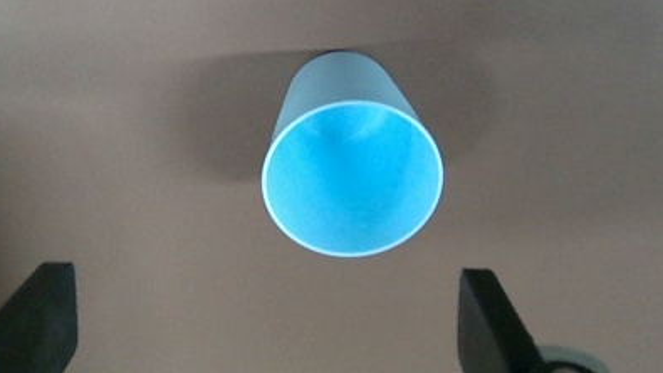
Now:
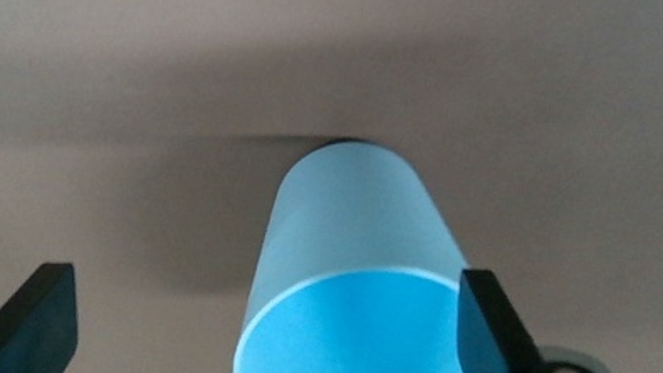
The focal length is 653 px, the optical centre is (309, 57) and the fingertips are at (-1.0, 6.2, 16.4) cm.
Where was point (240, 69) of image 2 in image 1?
[256, 2]
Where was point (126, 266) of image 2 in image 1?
[181, 161]
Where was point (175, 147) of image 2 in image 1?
[213, 63]
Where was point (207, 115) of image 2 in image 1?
[234, 38]
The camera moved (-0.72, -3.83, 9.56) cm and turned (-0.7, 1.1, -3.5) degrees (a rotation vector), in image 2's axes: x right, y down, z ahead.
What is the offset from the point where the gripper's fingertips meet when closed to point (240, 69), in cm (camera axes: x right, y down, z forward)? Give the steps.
Same point in image 1: (256, 2)
Lens distortion: small
With the camera's turn undone = (256, 2) rotated by (0.7, -1.1, 3.5) degrees = (247, -10)
Shift in y = -10 − 69 = -79 px
Pixels from centre = -10 − 57 = -67 px
Depth = (focal length × move down − pixels from centre × move ahead) / shift = (653 × (-3.83) − (-67) × 9.56) / (-79) = (-2500.99 − (-640.52)) / (-79) = -1860.47 / (-79) = 23.6 cm
Right of the camera = (x − centre x) × depth / focal length = (240 − 309) × 23.6 / 653 = -2.5 cm
Down from the camera = (y − centre y) × depth / focal length = (69 − 57) × 23.6 / 653 = 0.4 cm
From the fingertips = (right, down, depth) − fingertips = (-2.5, 0.4, 23.6) − (-1.0, 6.2, 16.4) = (-1.5, -5.8, 7.2) cm
Between the fingers? no
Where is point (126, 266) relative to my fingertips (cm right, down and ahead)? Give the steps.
Same point in image 1: (181, 161)
Lens distortion: small
With the camera's turn undone = (181, 161) rotated by (0.7, -1.1, 3.5) degrees = (162, 145)
Shift in y = 145 − 266 = -121 px
Pixels from centre = 145 − 57 = 88 px
Depth = (focal length × move down − pixels from centre × move ahead) / shift = (653 × (-3.83) − 88 × 9.56) / (-121) = (-2500.99 − 841.28) / (-121) = -3342.27 / (-121) = 27.6 cm
Right of the camera = (x − centre x) × depth / focal length = (126 − 309) × 27.6 / 653 = -7.7 cm
Down from the camera = (y − centre y) × depth / focal length = (266 − 57) × 27.6 / 653 = 8.8 cm
From the fingertips = (right, down, depth) − fingertips = (-7.7, 8.8, 27.6) − (-1.0, 6.2, 16.4) = (-6.7, 2.6, 11.2) cm
Between the fingers? no
